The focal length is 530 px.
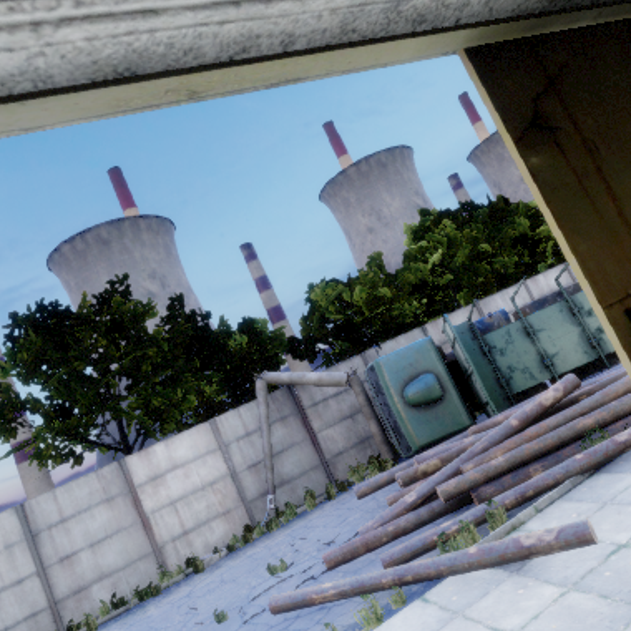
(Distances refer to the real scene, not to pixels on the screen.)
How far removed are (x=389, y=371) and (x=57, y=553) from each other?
419 inches

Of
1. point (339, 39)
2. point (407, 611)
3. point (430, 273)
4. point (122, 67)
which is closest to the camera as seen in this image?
point (122, 67)

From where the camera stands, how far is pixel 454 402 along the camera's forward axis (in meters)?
14.8

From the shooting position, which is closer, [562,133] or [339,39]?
[339,39]

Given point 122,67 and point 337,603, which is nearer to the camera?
point 122,67

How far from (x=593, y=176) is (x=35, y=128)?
1193 millimetres

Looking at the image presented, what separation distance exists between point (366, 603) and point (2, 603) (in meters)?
11.2

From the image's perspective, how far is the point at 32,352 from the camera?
17.8 m

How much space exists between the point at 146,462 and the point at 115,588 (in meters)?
3.44

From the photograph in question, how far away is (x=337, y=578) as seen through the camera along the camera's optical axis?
9.85 meters

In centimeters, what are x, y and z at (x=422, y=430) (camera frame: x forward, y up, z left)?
(1477, -319, -295)

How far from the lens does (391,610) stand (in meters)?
7.77

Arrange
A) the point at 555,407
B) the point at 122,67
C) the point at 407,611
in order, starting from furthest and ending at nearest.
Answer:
the point at 555,407 > the point at 407,611 > the point at 122,67

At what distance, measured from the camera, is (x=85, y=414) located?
20685 mm

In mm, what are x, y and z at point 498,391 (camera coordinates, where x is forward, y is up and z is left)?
(16485, -2326, -5634)

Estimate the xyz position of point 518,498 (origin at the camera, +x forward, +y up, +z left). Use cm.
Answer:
(914, -312, -345)

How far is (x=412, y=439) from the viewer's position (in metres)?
14.9

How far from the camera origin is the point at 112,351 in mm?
18433

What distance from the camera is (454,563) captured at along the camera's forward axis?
25.6ft

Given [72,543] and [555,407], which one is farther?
[72,543]

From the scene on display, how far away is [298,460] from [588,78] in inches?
678

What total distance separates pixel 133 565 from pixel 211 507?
2.65 meters

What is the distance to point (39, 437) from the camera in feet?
57.3
